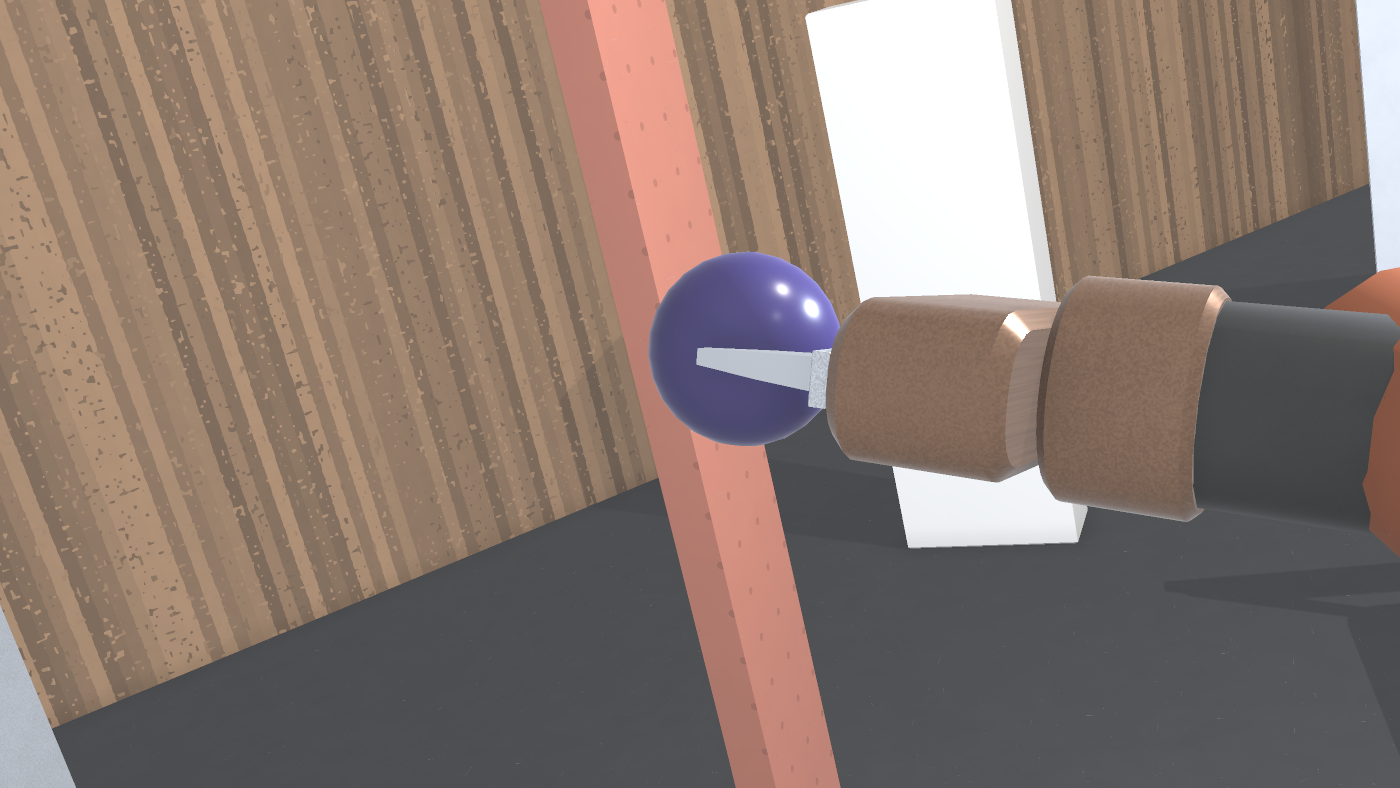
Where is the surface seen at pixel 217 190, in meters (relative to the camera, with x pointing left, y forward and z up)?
(0.928, 2.541, 0.391)

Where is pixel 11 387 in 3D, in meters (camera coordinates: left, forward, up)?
(1.259, 2.416, 0.012)

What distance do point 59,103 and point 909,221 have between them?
1.537m

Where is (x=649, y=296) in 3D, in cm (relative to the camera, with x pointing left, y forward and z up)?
(4.2, 108.8, 8.0)

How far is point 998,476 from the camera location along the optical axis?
36.2 cm

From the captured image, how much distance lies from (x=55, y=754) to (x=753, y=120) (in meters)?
2.244

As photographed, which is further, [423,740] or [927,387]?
[423,740]

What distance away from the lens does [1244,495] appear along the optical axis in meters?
0.358

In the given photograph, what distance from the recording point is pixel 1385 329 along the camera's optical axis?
1.131 feet

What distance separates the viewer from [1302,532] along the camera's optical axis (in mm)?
2170

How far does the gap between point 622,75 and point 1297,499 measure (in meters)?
0.795

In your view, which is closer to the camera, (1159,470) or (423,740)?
(1159,470)

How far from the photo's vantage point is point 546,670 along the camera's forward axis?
7.561ft

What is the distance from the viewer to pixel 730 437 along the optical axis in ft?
1.450

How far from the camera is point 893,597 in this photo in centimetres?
227.4

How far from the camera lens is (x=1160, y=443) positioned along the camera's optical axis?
357 mm

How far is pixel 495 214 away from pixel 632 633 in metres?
0.984

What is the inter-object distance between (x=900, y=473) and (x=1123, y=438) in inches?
80.71

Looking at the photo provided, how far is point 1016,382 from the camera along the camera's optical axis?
35.4 centimetres

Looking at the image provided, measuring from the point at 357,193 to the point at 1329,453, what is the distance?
2.520 m
